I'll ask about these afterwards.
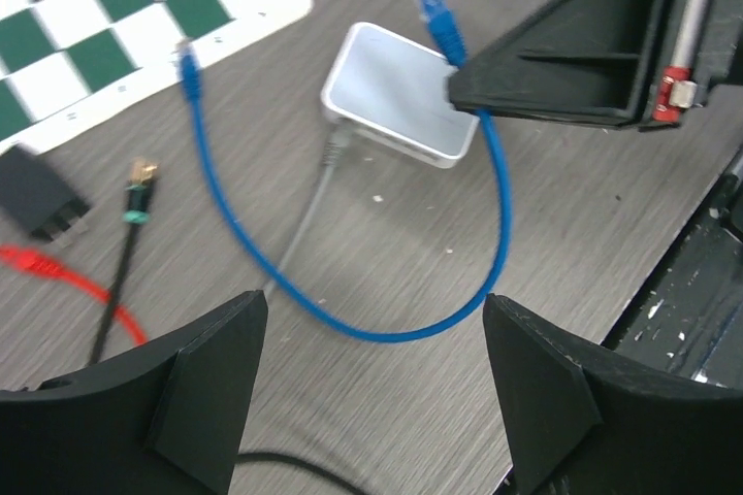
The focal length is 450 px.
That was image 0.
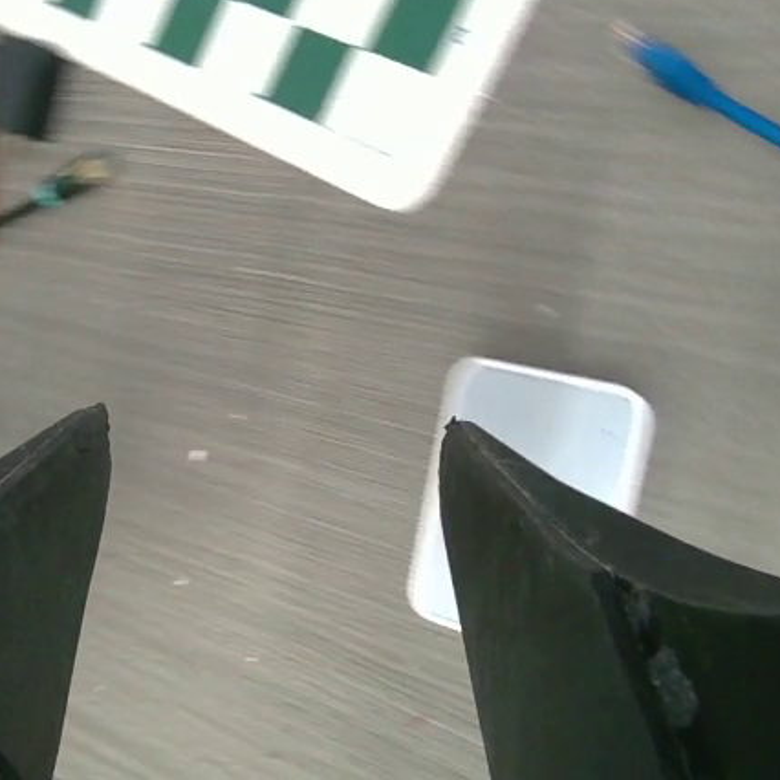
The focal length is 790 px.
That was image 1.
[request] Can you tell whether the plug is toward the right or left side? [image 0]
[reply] left
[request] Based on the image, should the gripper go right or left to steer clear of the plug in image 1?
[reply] right
